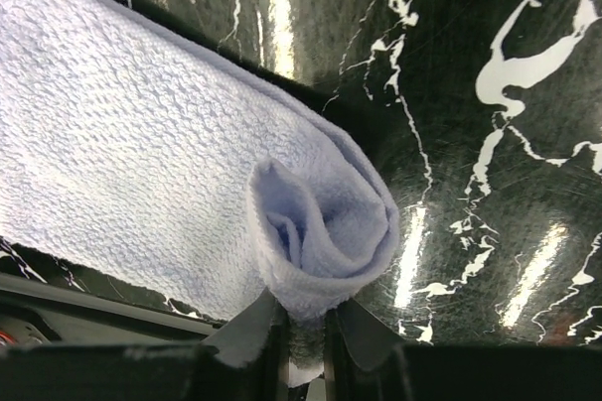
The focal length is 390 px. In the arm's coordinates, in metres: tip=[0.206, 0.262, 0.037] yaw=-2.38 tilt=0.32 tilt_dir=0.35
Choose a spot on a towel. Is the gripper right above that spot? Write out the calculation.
Towel: at (151, 165)
Spot straight below the gripper: (326, 226)
Error right in the image ≈ -0.063 m
Error up in the image ≈ 0.034 m
Image right, in the arm's axes = (cos(yaw), sin(yaw)) = (cos(-2.38), sin(-2.38)) = (-0.724, -0.690)
Image up, in the arm's axes = (-sin(yaw), cos(yaw)) = (0.690, -0.724)
Move = error right * image right + error up * image up = -0.063 * (-0.724, -0.690) + 0.034 * (0.690, -0.724) = (0.069, 0.019) m
Target = tip + move = (0.206, 0.262) + (0.069, 0.019) = (0.275, 0.281) m
Length of the move = sqrt(0.069^2 + 0.019^2) = 0.072 m
Lined up (within 0.02 m)? 0.072 >= 0.02, so no
